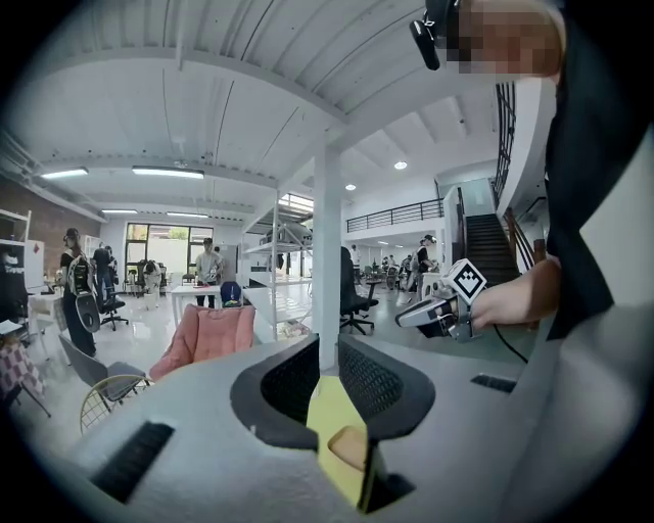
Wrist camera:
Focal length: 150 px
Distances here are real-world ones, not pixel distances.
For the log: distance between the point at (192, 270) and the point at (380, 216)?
Best guess: 8.52 meters.
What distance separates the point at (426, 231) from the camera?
It's about 6.06 meters away.
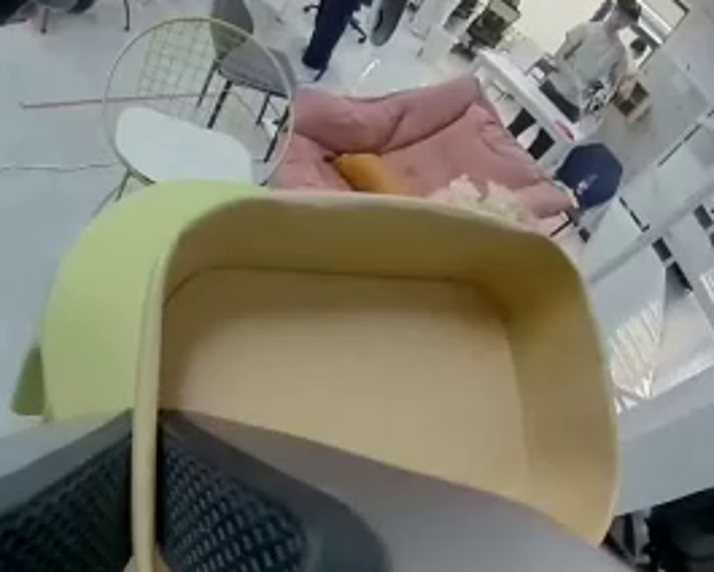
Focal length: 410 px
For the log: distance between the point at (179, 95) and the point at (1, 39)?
Best guess: 1.05 meters.
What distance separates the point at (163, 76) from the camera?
It's about 1.90 meters away.
